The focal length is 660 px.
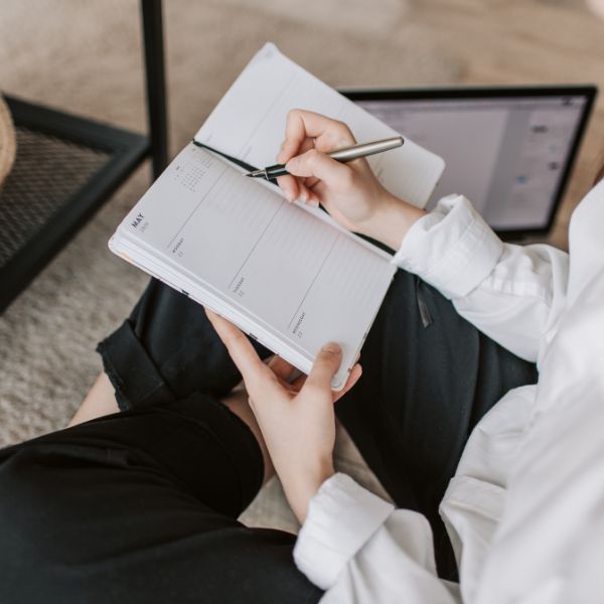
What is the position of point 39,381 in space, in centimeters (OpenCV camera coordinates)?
(-34, 10, 86)

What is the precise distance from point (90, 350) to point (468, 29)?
1137 mm

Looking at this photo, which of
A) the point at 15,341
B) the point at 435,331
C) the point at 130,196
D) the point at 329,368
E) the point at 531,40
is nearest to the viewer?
the point at 329,368

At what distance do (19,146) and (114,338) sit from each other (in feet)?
2.10

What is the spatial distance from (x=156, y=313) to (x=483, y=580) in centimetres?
36

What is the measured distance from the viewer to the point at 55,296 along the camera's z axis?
961mm

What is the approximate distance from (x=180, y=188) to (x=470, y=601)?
359 millimetres

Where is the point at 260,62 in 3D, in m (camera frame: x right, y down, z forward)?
(-0.04, -0.23, 0.63)

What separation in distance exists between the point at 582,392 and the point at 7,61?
123 centimetres

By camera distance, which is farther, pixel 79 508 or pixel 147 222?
pixel 147 222

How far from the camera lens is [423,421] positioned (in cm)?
57

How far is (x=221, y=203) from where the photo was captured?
0.54 m

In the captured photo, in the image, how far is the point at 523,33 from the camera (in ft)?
5.02

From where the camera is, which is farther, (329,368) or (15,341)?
(15,341)

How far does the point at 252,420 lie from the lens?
0.59 m

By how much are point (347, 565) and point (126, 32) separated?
4.08 ft

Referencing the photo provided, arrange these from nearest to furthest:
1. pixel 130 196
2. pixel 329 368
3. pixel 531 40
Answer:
pixel 329 368, pixel 130 196, pixel 531 40

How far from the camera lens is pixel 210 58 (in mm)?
1337

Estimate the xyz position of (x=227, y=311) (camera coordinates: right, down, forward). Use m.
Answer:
(-0.06, 0.01, 0.50)

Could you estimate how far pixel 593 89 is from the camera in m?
0.94

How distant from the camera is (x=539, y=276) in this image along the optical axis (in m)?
0.56

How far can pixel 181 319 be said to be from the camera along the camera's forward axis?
59cm

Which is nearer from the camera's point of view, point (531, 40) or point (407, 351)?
point (407, 351)
